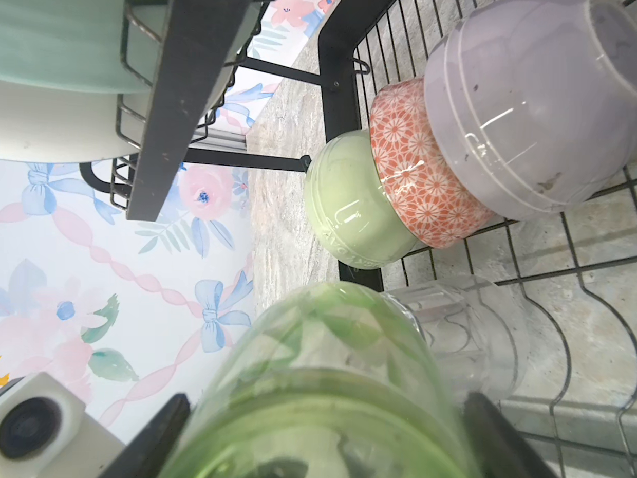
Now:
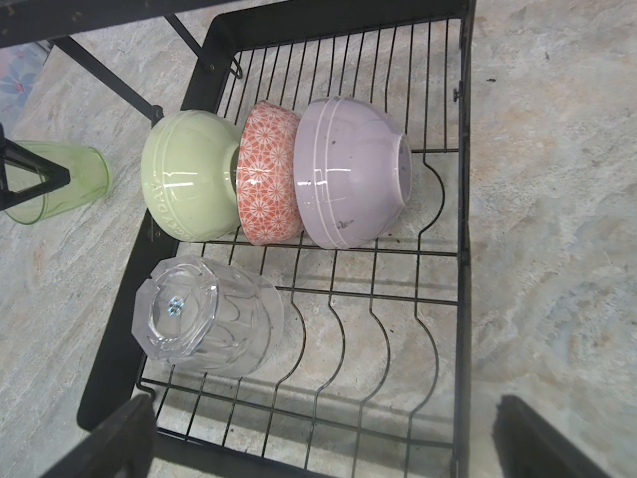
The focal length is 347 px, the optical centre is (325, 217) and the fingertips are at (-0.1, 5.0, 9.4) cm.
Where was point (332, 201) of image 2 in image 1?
[510, 163]
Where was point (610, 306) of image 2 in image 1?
out of view
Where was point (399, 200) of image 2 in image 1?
[635, 97]
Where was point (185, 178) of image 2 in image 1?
[348, 211]
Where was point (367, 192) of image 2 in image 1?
[564, 118]
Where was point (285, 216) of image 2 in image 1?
[462, 205]
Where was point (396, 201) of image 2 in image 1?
[629, 102]
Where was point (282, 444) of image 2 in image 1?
out of view
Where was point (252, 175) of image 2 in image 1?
[400, 181]
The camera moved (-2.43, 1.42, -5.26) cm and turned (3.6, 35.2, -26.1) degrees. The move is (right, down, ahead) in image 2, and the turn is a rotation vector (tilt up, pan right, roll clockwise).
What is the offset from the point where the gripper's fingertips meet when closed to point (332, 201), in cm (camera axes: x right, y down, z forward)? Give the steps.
Same point in image 1: (510, 163)
Lens distortion: small
Corrected for the turn = (510, 163) rotated by (-3.6, -35.2, 26.1) degrees = (287, 221)
Parallax in x = 287 - 332 = -45 px
Pixels from centre = 287 - 325 = -38 px
Depth = (focal length * move right - pixels from centre * move ahead) / parallax = (347 * (-2.43) - (-38) * (-5.26)) / (-45) = (-843.21 - 199.88) / (-45) = -1043.09 / (-45) = 23.2 cm
Right of the camera = (x - centre x) * depth / focal length = (332 - 325) * 23.2 / 347 = 0.5 cm
Down from the camera = (y - centre y) * depth / focal length = (201 - 217) * 23.2 / 347 = -1.1 cm
From the fingertips = (right, down, depth) - fingertips = (0.5, -1.1, 23.2) - (-0.1, 5.0, 9.4) = (0.6, -6.1, 13.8) cm
Between the fingers? no
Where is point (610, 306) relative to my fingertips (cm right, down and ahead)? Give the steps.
Same point in image 1: out of view, so can't triangulate
Depth ≈ 24.6 cm
Right of the camera ≈ 20.4 cm
Down from the camera ≈ 6.0 cm
From the fingertips = (right, down, depth) - fingertips = (20.4, 6.0, 24.6) - (-0.1, 5.0, 9.4) = (20.5, 1.0, 15.2) cm
Between the fingers? no
